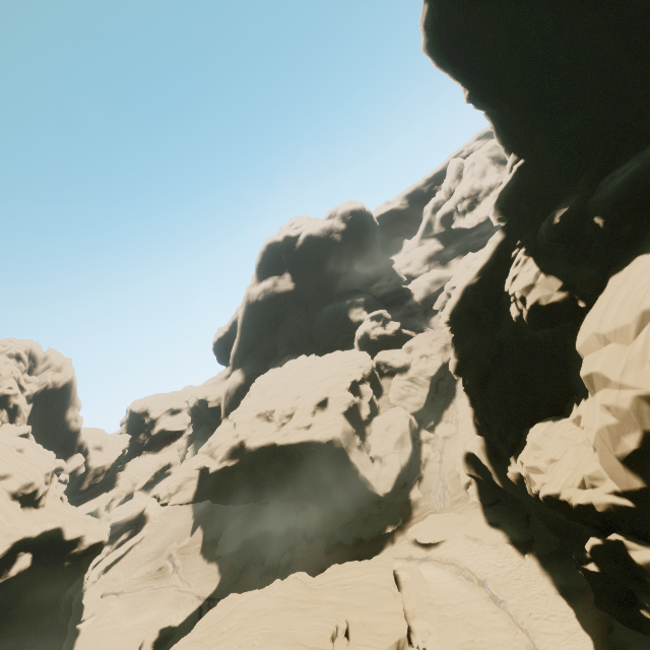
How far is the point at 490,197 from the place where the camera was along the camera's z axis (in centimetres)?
7006

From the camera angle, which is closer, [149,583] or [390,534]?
[390,534]

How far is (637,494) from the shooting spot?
12.0 meters

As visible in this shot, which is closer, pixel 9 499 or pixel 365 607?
pixel 365 607

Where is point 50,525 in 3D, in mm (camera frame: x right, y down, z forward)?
(-29058, 21216, 34375)

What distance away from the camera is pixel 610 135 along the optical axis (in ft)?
52.4

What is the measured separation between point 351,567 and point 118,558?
60.1 metres

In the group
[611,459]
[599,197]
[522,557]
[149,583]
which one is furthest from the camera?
[149,583]

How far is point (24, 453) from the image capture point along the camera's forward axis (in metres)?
45.9

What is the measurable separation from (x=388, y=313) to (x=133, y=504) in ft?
225

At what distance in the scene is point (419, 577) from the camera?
82.9 ft

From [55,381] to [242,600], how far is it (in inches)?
2681

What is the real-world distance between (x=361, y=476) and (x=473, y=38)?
3798cm

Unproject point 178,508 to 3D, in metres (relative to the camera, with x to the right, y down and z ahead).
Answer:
(-31.36, 39.17, 69.44)

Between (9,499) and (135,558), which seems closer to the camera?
(9,499)

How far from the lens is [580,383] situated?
16.6m

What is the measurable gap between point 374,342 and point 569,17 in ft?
155

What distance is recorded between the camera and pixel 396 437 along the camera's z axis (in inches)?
1555

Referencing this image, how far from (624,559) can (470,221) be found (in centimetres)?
7315

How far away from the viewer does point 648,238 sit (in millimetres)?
13992

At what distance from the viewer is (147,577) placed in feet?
182

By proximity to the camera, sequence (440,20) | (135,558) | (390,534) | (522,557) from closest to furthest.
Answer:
1. (440,20)
2. (522,557)
3. (390,534)
4. (135,558)

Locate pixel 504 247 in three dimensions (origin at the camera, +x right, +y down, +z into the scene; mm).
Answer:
(12298, -5330, 22297)
